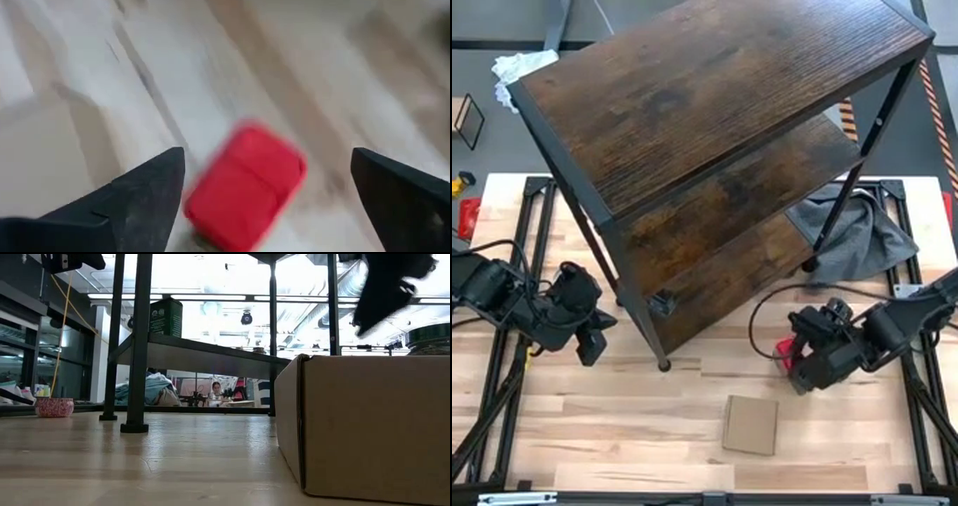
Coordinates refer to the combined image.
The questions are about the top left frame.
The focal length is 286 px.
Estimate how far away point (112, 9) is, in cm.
27.2
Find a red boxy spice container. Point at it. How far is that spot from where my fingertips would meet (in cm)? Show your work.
Where the fingertips would meet: at (271, 159), depth: about 10.9 cm
Red boxy spice container: at (246, 187), depth: about 15.3 cm
Forward = object depth - fingertip depth = 15.3 - 10.9 = 4.4 cm
Right of the fingertips: about -0.9 cm
Down from the fingertips: about 2.3 cm
Distance = sqrt(forward^2 + right^2 + down^2) = sqrt(4.4^2 + (-0.9)^2 + 2.3^2) = 5.0 cm
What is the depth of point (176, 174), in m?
0.096
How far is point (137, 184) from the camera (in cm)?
7.4
